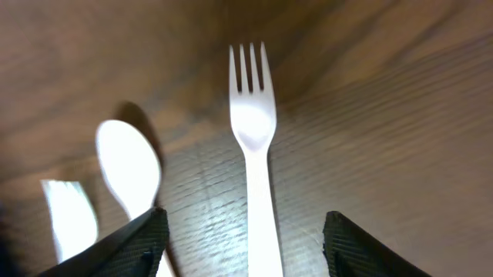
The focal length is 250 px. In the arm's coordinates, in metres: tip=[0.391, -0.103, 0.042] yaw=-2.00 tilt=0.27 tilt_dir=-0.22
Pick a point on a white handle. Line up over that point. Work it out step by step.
White handle: pixel (264, 254)
Spot straight below the gripper: (249, 182)
Offset right in the image: about 0.010 m
Offset up in the image: about -0.047 m
Image right, in the arm's axes = (cos(yaw), sin(yaw)) = (cos(-2.00), sin(-2.00)) = (-0.416, -0.909)
Image up, in the arm's axes = (-sin(yaw), cos(yaw)) = (0.909, -0.416)
Move = offset right * image right + offset up * image up = 0.010 * (-0.416, -0.909) + (-0.047) * (0.909, -0.416) = (-0.047, 0.010) m
Target = tip + move = (0.391, -0.103) + (-0.047, 0.010) = (0.344, -0.093) m
Length of the move = sqrt((-0.047)^2 + 0.010^2) = 0.048 m
Lined up already (within 0.02 m)? 0.048 >= 0.02, so no
